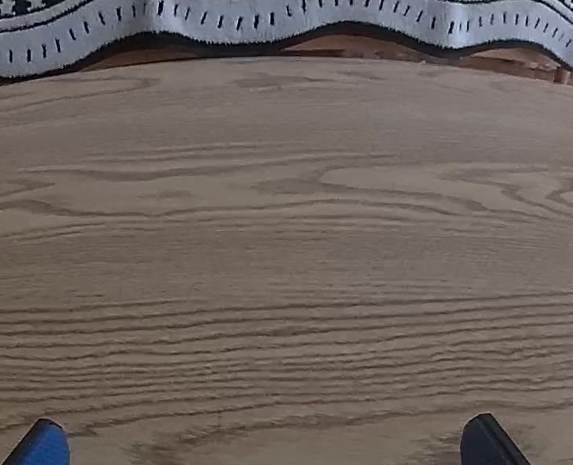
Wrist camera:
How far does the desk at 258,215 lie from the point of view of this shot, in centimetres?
Depth: 27.3 centimetres.
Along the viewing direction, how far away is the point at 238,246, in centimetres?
Looks like 25.4 centimetres.
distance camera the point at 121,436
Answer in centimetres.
The point at 121,436 sits about 17.2 centimetres away.
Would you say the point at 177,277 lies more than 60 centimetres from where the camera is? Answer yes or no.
no
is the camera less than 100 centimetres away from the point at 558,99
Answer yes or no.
yes
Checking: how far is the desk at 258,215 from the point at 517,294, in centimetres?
Best guess: 14.8 centimetres.
